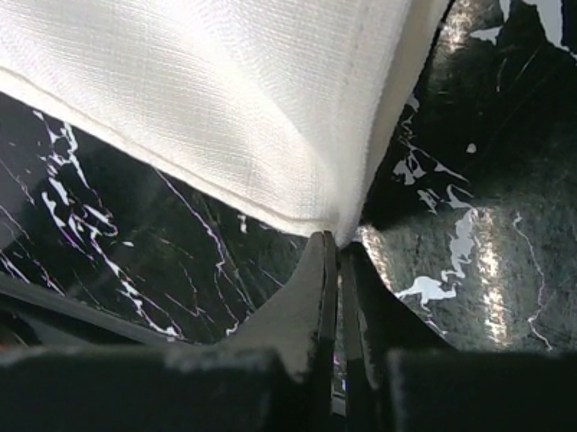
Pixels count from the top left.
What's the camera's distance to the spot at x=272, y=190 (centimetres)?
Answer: 15 cm.
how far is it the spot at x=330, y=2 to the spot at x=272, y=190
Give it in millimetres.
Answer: 57 mm.
